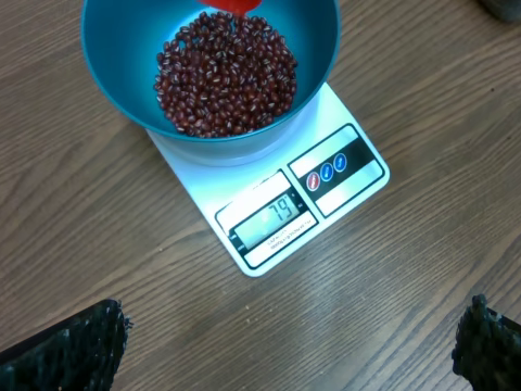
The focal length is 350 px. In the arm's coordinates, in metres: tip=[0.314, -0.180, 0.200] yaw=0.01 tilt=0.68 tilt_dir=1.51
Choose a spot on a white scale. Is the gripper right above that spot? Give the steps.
White scale: pixel (353, 179)
Where the gripper would land: (282, 290)
Gap right in the picture ≈ 0.059 m
Gap up in the picture ≈ 0.093 m
Picture right, in the arm's axes = (cos(yaw), sin(yaw)) = (cos(0.01), sin(0.01)) = (1.000, 0.010)
Picture up, in the arm's axes = (-sin(yaw), cos(yaw)) = (-0.010, 1.000)
Move = gap right · picture right + gap up · picture up = 0.059 · (1.000, 0.010) + 0.093 · (-0.010, 1.000) = (0.058, 0.094) m
New position = tip + move = (0.314, -0.180) + (0.058, 0.094) = (0.372, -0.086) m
Length of the move = √(0.058² + 0.094²) = 0.110 m
Lined up (within 0.02 m)? 0.110 ≥ 0.02, so no
